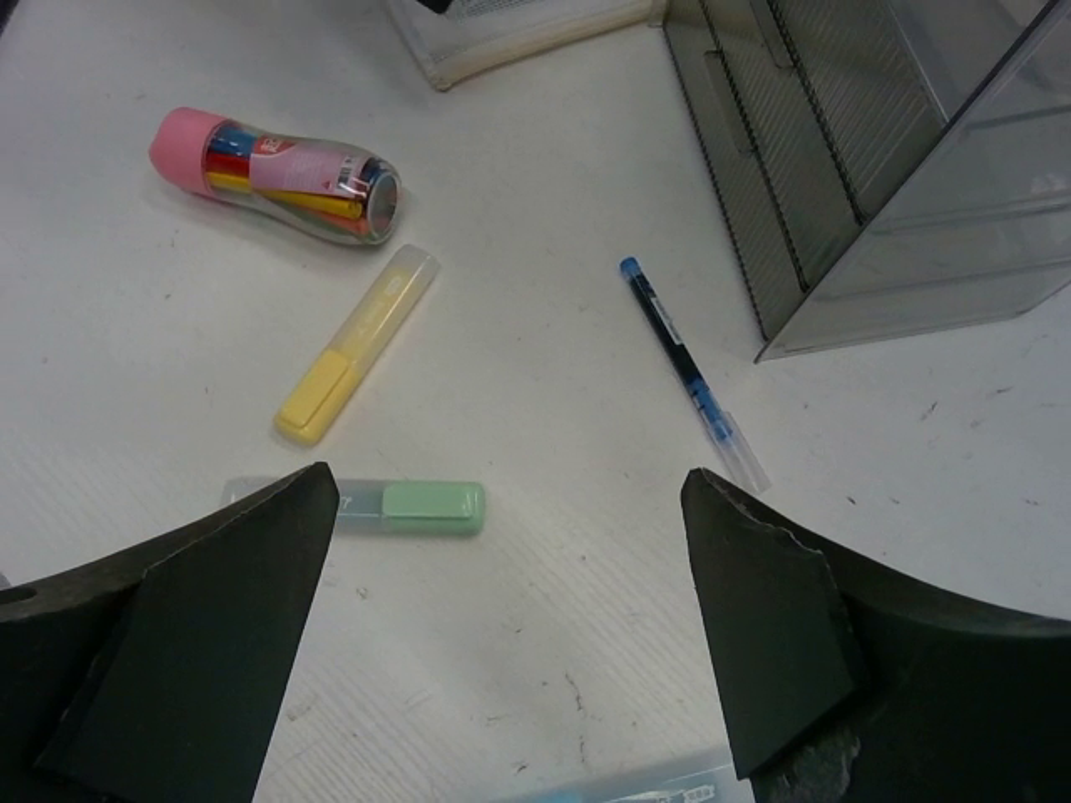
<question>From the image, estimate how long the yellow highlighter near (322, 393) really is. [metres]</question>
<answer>0.120 m.</answer>
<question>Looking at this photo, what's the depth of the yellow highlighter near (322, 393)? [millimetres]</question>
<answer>309 mm.</answer>
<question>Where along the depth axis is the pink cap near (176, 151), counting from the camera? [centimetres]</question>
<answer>33.5 cm.</answer>
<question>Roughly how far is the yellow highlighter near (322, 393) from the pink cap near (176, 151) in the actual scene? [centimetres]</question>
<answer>15.4 cm.</answer>
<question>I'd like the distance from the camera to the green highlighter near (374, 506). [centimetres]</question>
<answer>29.9 cm.</answer>
